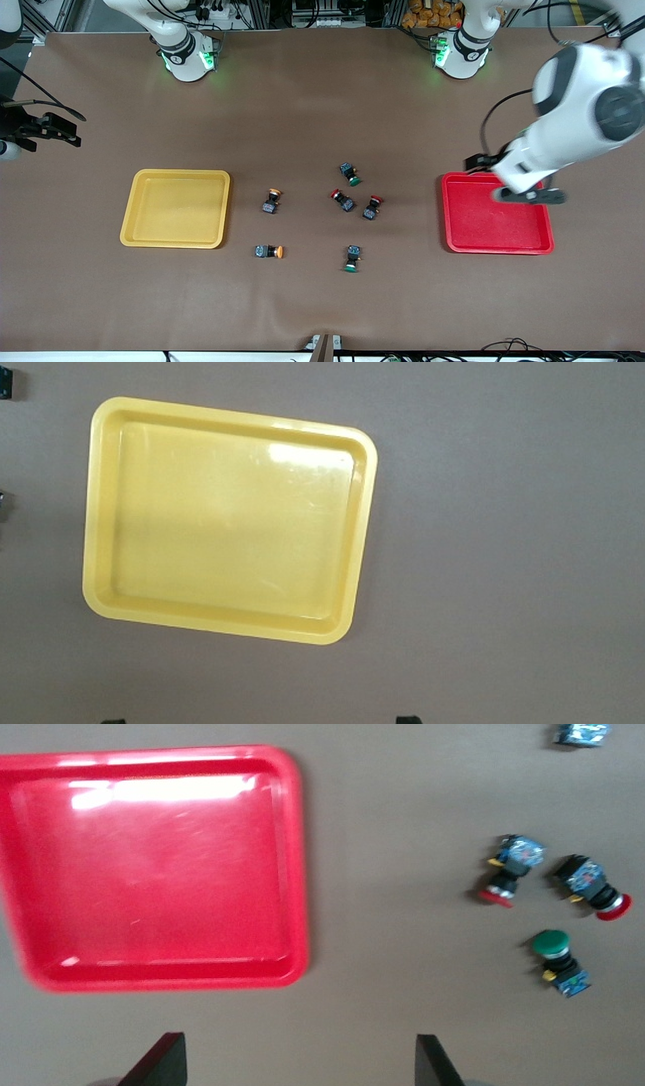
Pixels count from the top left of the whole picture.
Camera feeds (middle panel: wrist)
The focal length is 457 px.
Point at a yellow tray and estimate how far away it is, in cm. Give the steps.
Position in the image: (220, 536)
Endpoints: (86, 503), (365, 541)
Span in pixels = sqrt((365 - 86)^2 + (541 - 503)^2) = 282 px
Physical span: about 33.2 cm
Distance = focal length * physical span / span in pixels = 457 * 33.2 / 282 = 53.8 cm
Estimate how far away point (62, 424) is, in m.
0.548
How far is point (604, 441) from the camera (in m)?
0.546
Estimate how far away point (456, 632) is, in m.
0.589
